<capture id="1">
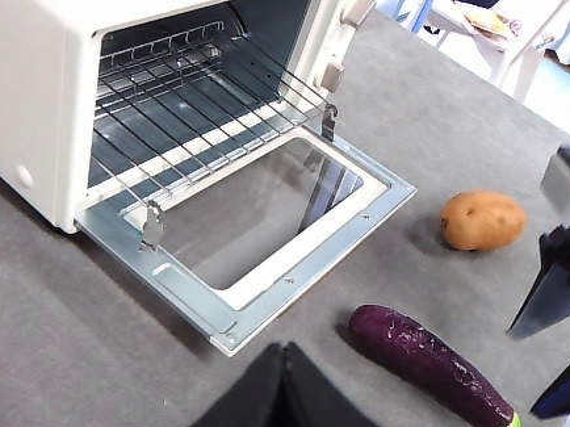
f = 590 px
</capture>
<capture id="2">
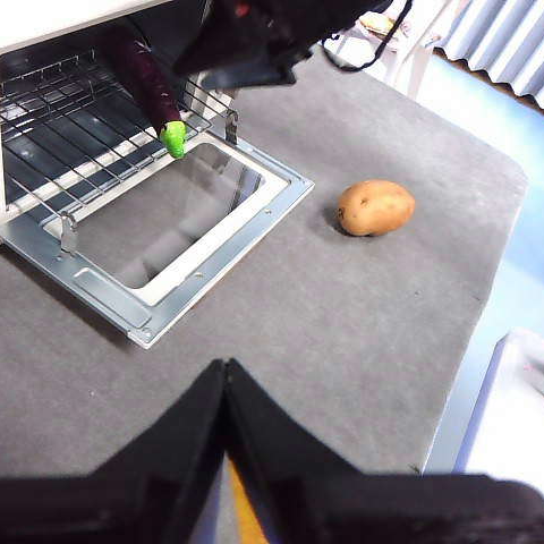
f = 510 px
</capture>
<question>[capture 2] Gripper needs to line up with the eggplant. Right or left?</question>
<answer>left</answer>
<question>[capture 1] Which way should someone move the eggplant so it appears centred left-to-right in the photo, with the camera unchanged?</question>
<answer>left</answer>
